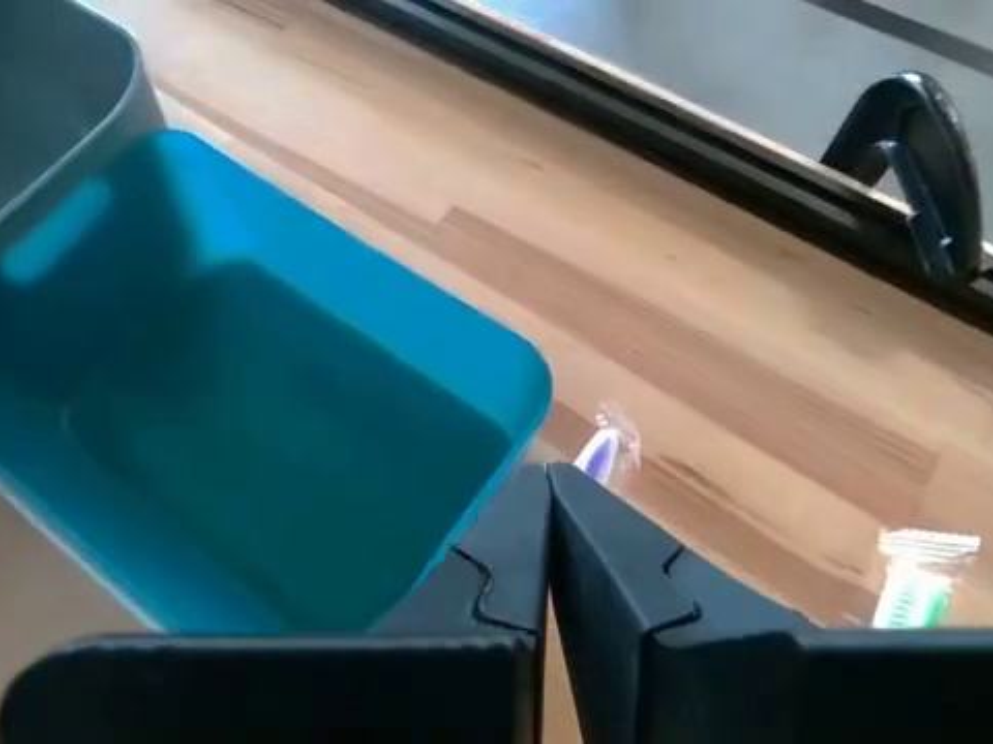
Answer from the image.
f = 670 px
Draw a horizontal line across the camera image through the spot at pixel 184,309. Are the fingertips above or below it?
below

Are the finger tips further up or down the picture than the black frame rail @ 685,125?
down

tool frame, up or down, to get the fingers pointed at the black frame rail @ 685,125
up

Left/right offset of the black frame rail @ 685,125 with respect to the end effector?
right 0.078 meters

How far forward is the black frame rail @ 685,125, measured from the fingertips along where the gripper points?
approximately 0.234 meters

